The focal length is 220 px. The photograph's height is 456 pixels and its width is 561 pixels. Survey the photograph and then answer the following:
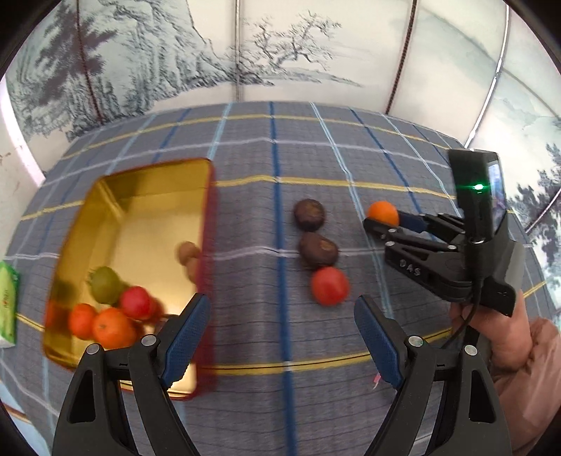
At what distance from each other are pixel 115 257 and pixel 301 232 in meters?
0.221

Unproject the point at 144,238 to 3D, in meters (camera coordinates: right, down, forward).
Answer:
(-0.160, 0.001, 0.215)

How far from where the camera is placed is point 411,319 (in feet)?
0.591

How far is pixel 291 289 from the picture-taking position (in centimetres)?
19.6

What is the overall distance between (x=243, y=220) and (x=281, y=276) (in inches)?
3.05

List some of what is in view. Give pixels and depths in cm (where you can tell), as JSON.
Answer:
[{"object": "green packet", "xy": [7, 305]}, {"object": "tin", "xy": [87, 224]}, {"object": "green fruit", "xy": [105, 285], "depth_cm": 14.9}, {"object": "orange", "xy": [383, 212], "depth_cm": 21.4}]

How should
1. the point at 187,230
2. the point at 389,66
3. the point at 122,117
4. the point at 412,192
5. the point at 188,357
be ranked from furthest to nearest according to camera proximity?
the point at 122,117 > the point at 389,66 > the point at 412,192 > the point at 187,230 > the point at 188,357

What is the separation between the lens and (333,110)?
45.6 centimetres

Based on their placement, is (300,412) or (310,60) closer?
(300,412)

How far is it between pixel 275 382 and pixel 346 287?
0.097 m

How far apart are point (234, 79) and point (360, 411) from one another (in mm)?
747

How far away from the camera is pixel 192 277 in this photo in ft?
0.567

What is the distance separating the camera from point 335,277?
0.171 meters

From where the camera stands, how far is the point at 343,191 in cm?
27.7

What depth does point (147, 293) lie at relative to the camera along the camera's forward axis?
159mm

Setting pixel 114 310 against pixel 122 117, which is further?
pixel 122 117

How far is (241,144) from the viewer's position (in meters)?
0.331

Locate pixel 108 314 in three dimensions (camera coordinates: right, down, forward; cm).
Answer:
(-14.9, 6.6, 13.2)
